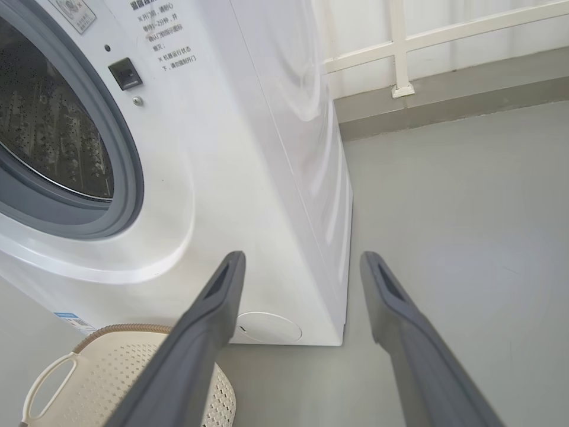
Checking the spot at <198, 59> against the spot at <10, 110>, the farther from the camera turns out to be the spot at <10, 110>.
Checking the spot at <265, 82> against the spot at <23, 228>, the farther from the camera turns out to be the spot at <23, 228>.
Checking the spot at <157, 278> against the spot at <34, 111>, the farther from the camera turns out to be the spot at <34, 111>.
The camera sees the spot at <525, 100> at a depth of 76.3 cm.
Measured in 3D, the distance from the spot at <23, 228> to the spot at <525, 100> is 115.4 cm.
